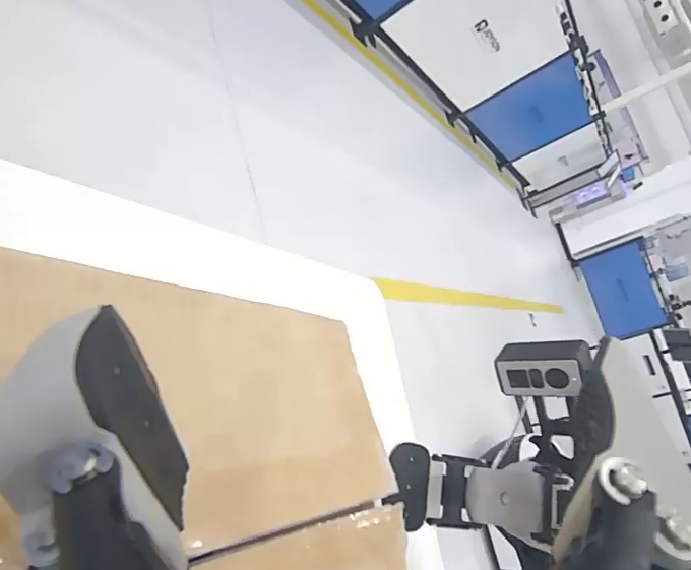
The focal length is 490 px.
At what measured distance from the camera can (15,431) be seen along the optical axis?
0.079 metres

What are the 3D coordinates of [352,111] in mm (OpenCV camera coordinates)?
(35, -861, 2466)

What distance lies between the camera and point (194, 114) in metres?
1.526

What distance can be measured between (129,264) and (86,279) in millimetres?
227

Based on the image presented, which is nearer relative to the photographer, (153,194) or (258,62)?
(153,194)

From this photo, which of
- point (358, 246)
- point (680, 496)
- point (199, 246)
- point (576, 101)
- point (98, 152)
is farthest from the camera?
point (576, 101)

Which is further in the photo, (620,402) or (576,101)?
(576,101)

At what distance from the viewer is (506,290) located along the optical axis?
3.616 meters

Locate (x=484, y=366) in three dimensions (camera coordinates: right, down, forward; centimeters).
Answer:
(80.4, 46.9, 276.1)

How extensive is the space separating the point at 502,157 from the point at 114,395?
16.129ft

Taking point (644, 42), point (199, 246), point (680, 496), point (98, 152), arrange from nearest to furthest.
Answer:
1. point (680, 496)
2. point (199, 246)
3. point (98, 152)
4. point (644, 42)

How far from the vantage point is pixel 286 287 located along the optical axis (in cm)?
57.2

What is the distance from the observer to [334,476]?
264mm

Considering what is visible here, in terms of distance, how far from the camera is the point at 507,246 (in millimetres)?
4059

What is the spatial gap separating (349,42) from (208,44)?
1.256m

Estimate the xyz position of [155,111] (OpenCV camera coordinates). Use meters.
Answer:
(-0.533, -0.489, 1.400)

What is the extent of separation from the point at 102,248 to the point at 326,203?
63.46 inches

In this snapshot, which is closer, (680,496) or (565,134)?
(680,496)

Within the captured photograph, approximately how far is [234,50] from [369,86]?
111.3 cm

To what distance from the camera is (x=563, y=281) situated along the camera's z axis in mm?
5360

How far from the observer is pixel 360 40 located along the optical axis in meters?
2.878

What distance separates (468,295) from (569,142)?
2540mm

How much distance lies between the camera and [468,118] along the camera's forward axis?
391.1 cm
